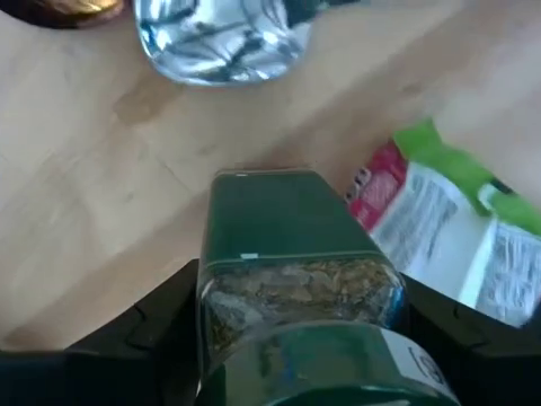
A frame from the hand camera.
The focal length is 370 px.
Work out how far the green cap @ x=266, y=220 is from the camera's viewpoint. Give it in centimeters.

approximately 9.2 centimeters

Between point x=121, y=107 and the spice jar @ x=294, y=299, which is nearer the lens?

the spice jar @ x=294, y=299

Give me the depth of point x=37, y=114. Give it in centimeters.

approximately 11.7 centimeters

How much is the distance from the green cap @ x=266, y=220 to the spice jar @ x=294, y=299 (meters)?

approximately 0.029 meters

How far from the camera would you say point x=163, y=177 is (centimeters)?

approximately 13.5 centimeters

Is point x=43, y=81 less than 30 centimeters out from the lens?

yes

